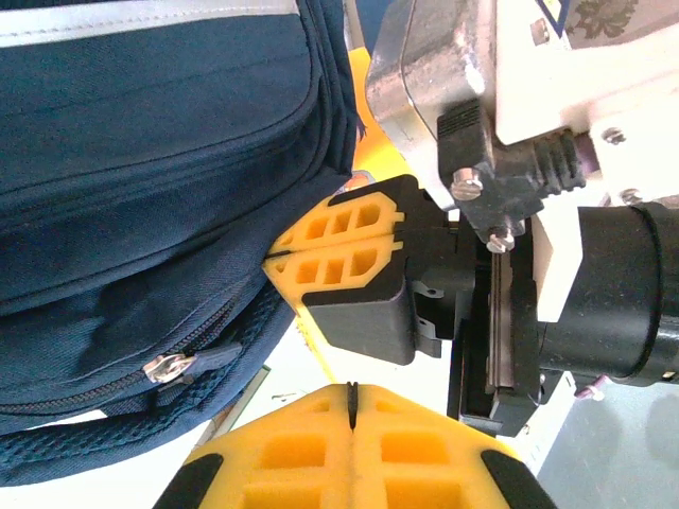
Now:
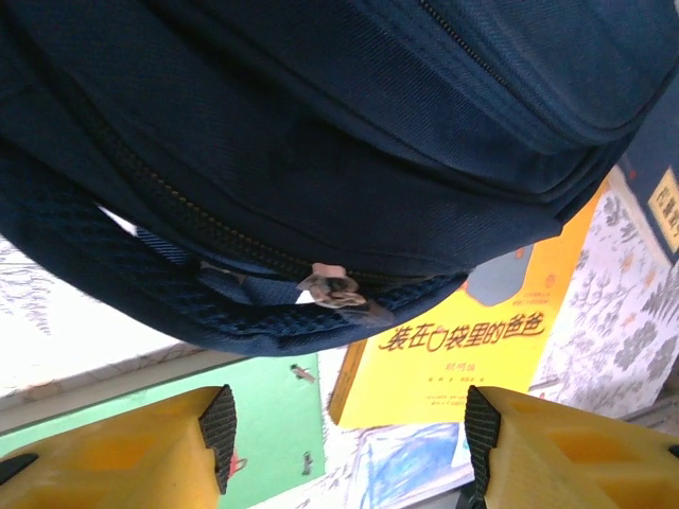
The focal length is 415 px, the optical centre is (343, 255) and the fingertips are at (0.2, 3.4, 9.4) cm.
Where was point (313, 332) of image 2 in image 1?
[215, 386]
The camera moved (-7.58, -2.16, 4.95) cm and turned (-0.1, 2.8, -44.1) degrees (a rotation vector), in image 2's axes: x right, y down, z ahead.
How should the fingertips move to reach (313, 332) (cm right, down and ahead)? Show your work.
In image 1: (215, 386)
Lens distortion: small
Without the rotation = (215, 386) rotated by (0.1, -2.8, 44.1) degrees = (138, 252)
Shift in x = 138 − 313 = -175 px
Pixels from centre = 138 − 343 = -205 px
Depth = (focal length × move right − pixels from centre × move ahead) / shift = (415 × (-7.58) − (-205) × 4.95) / (-175) = (-3145.7 − (-1014.75)) / (-175) = -2130.95 / (-175) = 12.2 cm
Right of the camera = (x − centre x) × depth / focal length = (313 − 343) × 12.2 / 415 = -0.9 cm
Down from the camera = (y − centre y) × depth / focal length = (332 − 255) × 12.2 / 415 = 2.3 cm
From the fingertips = (right, down, depth) − fingertips = (-0.9, 2.3, 12.2) − (0.2, 3.4, 9.4) = (-1.1, -1.1, 2.8) cm
If I closed now, would that point be between the fingertips? no
